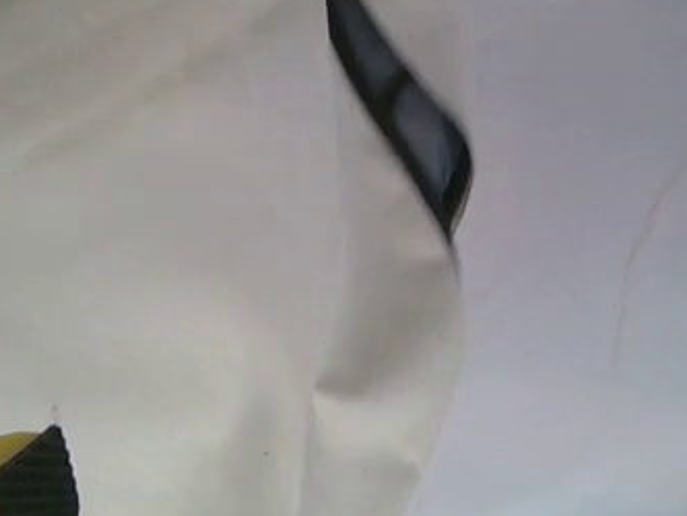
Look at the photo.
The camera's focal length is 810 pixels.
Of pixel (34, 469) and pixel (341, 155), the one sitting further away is pixel (341, 155).
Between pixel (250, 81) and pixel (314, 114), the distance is 26 millimetres.
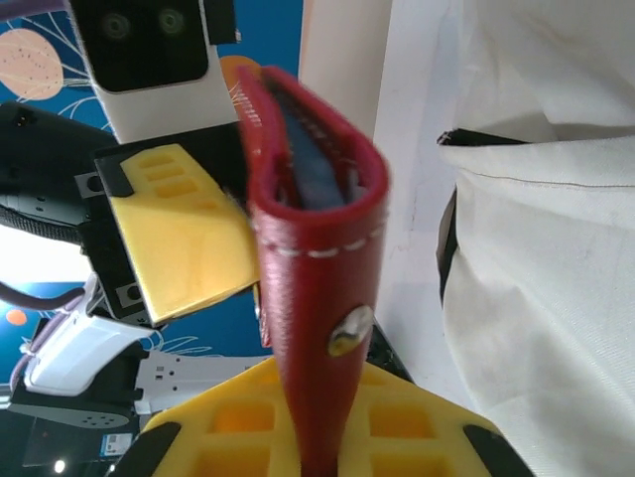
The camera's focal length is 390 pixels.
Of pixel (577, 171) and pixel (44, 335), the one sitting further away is pixel (44, 335).
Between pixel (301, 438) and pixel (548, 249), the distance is 209 millimetres.
